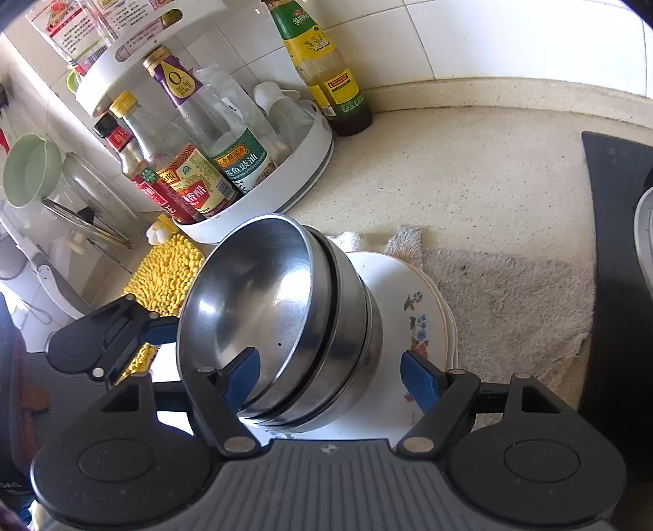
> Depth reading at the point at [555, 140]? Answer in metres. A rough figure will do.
0.25 metres
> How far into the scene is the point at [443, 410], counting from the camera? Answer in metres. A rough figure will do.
0.07 metres
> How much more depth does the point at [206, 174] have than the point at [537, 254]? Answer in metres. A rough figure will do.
0.13 metres
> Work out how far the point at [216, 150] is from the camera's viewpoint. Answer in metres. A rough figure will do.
0.32 metres
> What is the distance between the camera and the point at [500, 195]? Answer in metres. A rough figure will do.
0.25 metres
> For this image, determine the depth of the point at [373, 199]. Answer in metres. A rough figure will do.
0.33 metres
